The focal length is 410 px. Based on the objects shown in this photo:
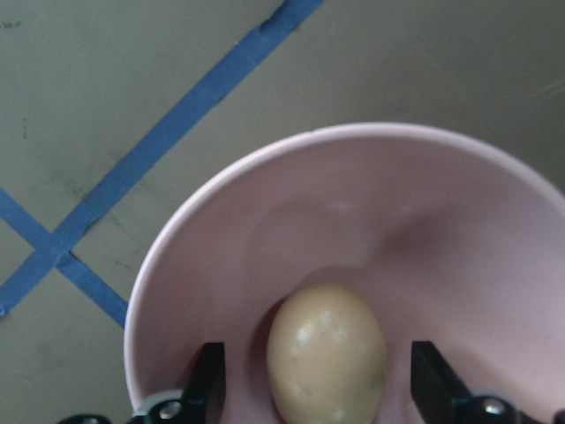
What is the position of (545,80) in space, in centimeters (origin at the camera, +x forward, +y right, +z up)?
(14.4, 9.1, 4.6)

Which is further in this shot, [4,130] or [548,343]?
[4,130]

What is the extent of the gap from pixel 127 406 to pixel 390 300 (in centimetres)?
12.7

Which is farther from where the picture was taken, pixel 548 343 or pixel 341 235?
pixel 341 235

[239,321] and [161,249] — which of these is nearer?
[161,249]

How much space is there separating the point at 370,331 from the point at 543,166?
8.9 cm

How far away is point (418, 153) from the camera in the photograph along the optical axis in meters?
0.11

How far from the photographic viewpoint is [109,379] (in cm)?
18.1

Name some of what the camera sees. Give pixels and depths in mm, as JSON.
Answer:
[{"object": "tan egg", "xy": [327, 353], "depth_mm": 131}]

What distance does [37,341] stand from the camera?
178 mm

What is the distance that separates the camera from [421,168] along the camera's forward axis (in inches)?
4.66

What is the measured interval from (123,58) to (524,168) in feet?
0.49

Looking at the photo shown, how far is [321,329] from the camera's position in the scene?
13.3 cm

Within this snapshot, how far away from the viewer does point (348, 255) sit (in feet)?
0.51

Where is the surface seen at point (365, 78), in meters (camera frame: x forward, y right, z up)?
(0.146, 0.028, 0.047)

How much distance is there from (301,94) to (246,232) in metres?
0.05

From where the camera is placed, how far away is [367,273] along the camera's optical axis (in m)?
0.16

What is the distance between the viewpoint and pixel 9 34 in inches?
5.86
